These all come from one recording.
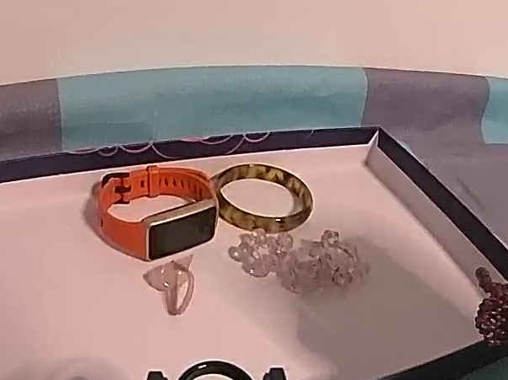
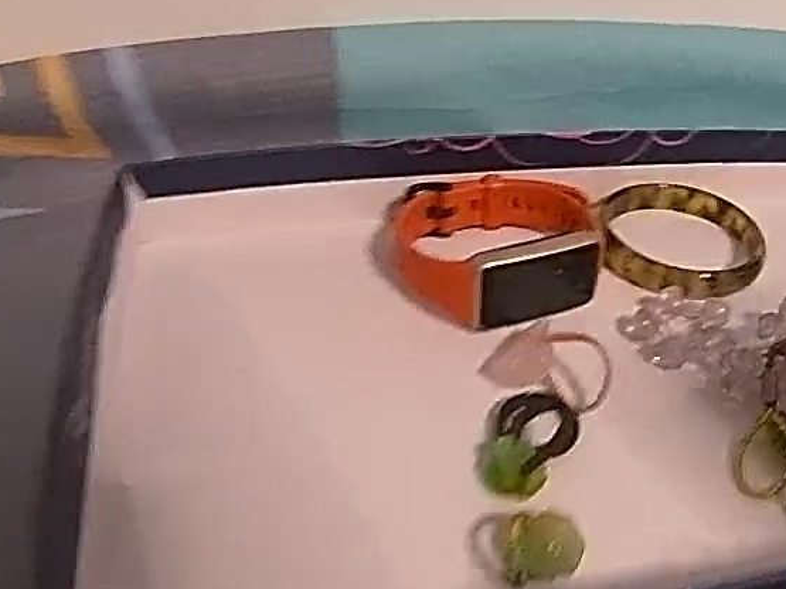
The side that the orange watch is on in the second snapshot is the right.
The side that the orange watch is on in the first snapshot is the left.
